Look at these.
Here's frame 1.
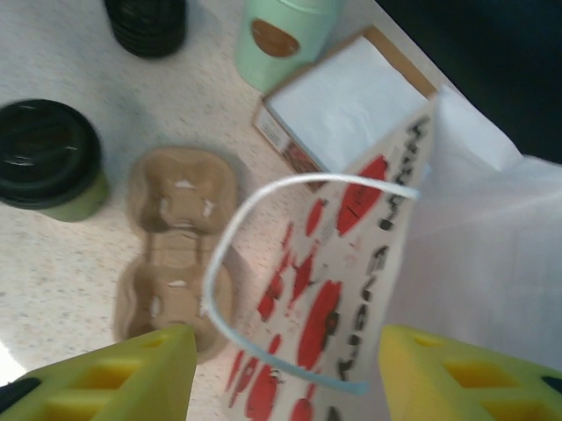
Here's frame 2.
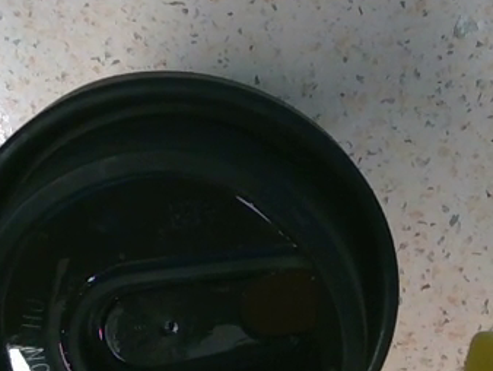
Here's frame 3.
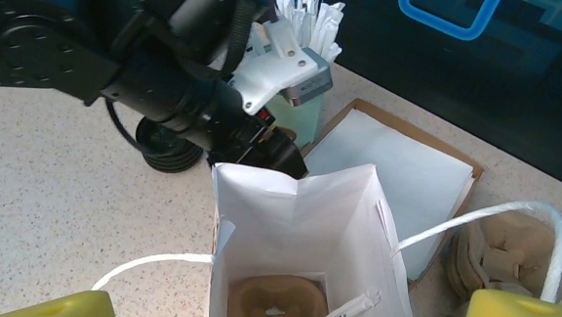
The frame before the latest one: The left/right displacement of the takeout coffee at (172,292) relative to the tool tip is 0.5 cm to the left.
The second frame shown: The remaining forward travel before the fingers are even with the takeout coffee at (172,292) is 1.1 cm.
